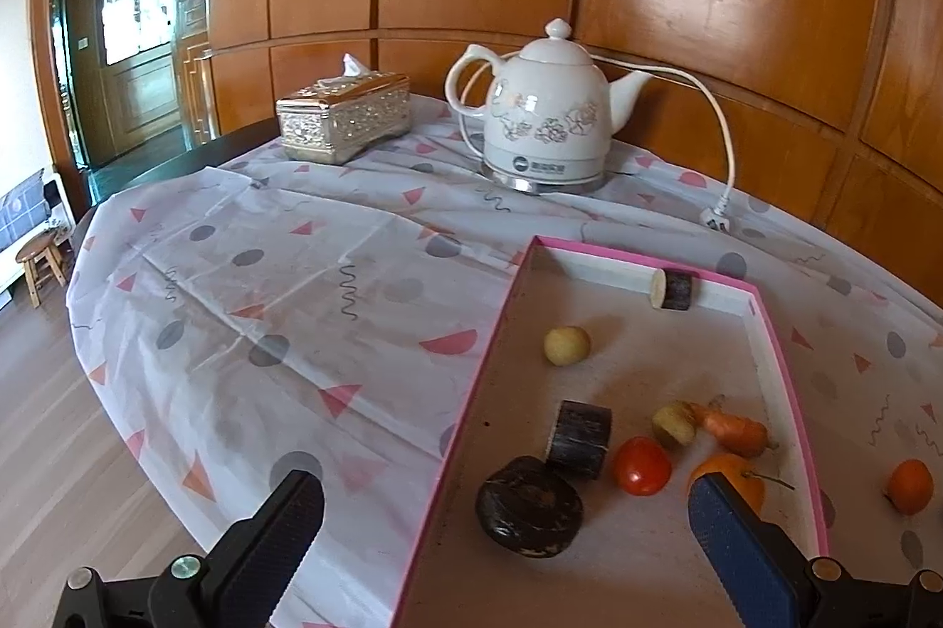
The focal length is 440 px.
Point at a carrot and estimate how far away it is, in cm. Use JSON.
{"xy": [748, 438], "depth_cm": 21.6}
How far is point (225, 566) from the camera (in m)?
0.061
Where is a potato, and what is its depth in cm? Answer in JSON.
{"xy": [566, 345], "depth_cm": 25.7}
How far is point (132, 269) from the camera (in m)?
0.326
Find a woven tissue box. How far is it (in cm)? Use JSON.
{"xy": [336, 116], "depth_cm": 47.3}
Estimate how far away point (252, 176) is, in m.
0.485
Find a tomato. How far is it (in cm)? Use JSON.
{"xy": [641, 466], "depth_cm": 19.5}
